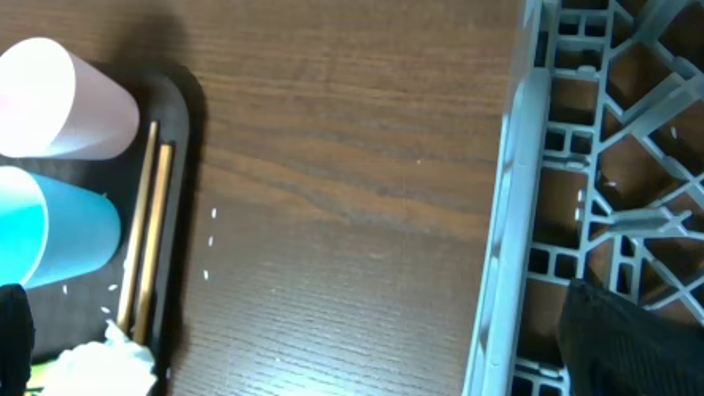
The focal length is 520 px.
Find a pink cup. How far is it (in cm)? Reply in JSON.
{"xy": [59, 113], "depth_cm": 32.0}
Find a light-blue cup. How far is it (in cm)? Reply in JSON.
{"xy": [59, 226], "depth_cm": 31.2}
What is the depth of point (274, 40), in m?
0.37
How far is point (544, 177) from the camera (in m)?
0.29
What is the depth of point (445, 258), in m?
0.31
